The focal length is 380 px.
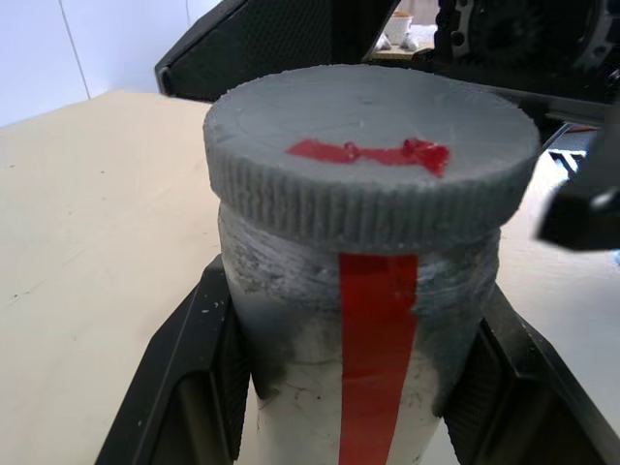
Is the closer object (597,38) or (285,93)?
(285,93)

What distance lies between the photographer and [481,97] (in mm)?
66

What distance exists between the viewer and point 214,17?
0.233ft

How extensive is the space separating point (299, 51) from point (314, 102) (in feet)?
0.083

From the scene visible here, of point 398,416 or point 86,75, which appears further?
point 86,75

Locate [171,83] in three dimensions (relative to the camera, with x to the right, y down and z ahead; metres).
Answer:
(-0.028, -0.030, 0.076)

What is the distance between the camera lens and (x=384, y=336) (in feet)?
0.182

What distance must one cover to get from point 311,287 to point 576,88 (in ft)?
0.267

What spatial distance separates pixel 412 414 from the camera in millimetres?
66

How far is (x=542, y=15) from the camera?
0.091m

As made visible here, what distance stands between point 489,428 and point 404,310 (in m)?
0.027

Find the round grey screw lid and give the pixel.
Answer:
(374,155)

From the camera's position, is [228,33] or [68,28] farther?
[68,28]

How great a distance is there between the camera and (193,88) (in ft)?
0.250

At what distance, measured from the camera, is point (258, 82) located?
0.068m

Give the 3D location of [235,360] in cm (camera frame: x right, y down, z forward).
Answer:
(-1.3, 2.2, 6.6)

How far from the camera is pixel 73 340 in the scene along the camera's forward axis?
0.770 feet
